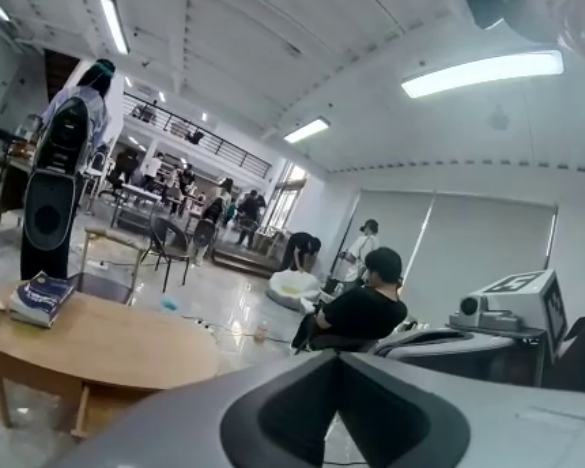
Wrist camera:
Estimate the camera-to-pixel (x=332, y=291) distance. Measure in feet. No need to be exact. 11
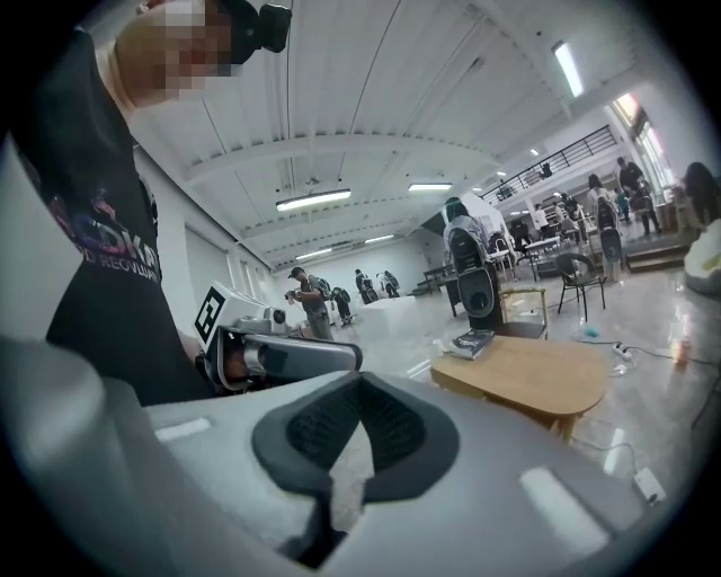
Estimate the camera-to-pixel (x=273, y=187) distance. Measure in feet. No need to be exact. 7
